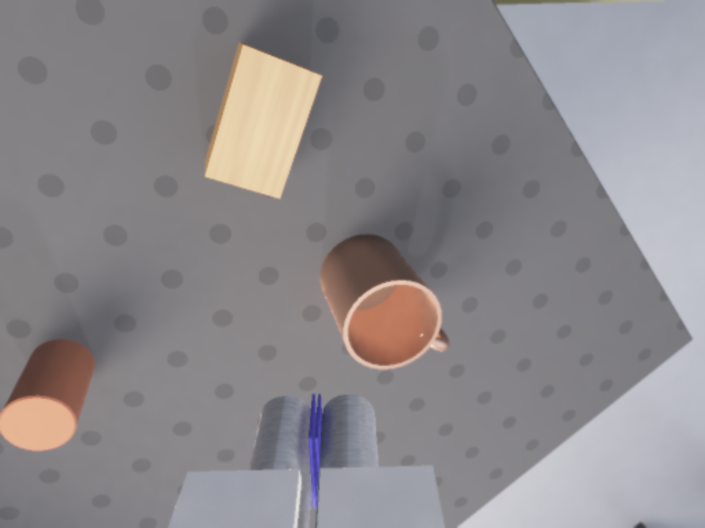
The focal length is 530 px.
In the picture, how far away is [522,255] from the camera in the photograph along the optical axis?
19.13 inches

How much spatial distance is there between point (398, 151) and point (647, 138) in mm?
1061

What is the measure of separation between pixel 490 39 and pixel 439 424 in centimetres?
37.0

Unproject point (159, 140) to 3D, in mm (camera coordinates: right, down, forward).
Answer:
(-135, -86, 369)

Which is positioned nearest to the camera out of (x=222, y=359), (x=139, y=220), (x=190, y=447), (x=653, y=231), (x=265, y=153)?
(x=265, y=153)

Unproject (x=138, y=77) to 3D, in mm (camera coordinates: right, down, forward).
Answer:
(-141, -123, 350)

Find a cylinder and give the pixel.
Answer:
(48,396)

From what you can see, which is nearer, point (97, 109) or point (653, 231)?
point (97, 109)

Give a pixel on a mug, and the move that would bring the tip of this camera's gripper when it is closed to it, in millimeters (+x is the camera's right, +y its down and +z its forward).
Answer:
(387, 312), offset (39, -1, 312)

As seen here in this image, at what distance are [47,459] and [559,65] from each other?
1.112 meters

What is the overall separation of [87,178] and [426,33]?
26.1 cm

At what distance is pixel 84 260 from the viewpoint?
391 mm

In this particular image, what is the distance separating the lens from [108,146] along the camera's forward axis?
363 mm

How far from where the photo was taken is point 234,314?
0.440m

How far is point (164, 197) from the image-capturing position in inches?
15.21

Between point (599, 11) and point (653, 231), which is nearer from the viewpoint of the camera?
point (599, 11)

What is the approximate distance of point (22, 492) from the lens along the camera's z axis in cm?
46.3

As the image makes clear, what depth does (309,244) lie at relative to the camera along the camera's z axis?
1.410 feet

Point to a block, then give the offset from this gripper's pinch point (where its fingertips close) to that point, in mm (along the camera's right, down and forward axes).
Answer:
(260, 121), offset (-50, -134, 200)

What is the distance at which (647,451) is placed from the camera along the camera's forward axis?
173.8 centimetres
